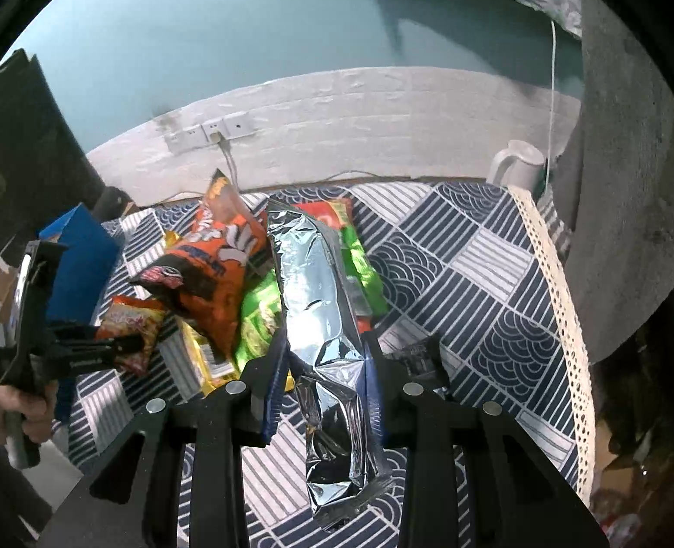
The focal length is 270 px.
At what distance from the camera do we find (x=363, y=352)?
0.339 ft

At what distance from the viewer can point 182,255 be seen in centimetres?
16.5

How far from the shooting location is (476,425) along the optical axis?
63 mm

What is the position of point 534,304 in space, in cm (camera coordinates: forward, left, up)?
(21.2, -19.6, -3.0)

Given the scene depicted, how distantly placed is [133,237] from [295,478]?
39.2cm

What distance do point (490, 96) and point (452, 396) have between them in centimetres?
78.3

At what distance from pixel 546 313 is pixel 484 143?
0.714 m

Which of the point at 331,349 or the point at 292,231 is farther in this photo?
the point at 292,231

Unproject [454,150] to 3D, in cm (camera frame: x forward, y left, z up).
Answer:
(73.1, -37.7, 38.9)

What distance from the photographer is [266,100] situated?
2.082 feet

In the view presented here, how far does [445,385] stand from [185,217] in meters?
0.368

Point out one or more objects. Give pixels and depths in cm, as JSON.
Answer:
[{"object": "silver bag", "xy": [323, 321], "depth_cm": 10.9}]

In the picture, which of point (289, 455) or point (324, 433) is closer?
point (324, 433)

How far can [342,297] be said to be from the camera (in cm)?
11.4

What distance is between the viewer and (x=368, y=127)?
70.0 cm

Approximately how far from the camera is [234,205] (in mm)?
216

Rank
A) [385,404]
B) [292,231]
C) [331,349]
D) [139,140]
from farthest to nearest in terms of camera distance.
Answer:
[139,140] > [292,231] > [331,349] > [385,404]

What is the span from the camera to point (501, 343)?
0.683ft
